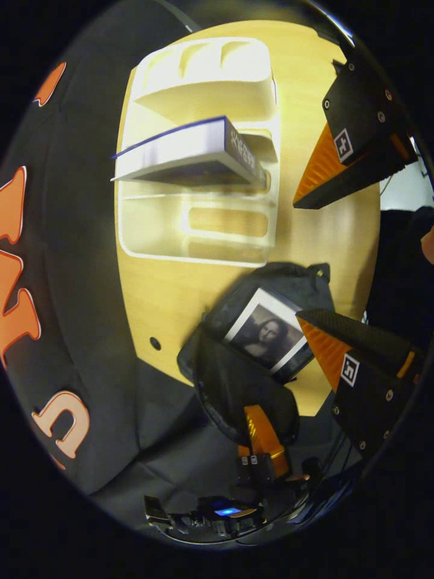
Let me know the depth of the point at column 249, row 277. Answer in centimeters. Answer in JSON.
{"estimate_cm": 36.9}

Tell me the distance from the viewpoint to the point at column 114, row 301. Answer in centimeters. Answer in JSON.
{"estimate_cm": 56.1}

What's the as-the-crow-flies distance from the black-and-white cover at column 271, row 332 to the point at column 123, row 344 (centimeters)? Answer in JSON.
{"estimate_cm": 58.4}

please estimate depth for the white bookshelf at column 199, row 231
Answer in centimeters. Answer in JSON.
{"estimate_cm": 39.1}

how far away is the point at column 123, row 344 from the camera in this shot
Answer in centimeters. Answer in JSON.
{"estimate_cm": 62.5}

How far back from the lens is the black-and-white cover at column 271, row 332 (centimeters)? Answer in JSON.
{"estimate_cm": 38.1}

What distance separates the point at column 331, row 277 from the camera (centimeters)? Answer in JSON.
{"estimate_cm": 31.5}

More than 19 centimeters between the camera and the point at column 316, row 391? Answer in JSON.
{"estimate": true}

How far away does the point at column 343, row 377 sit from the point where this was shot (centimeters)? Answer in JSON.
{"estimate_cm": 6.9}

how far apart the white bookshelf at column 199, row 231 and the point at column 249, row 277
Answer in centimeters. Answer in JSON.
{"estimate_cm": 15.2}

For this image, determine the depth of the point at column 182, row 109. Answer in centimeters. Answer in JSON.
{"estimate_cm": 21.8}

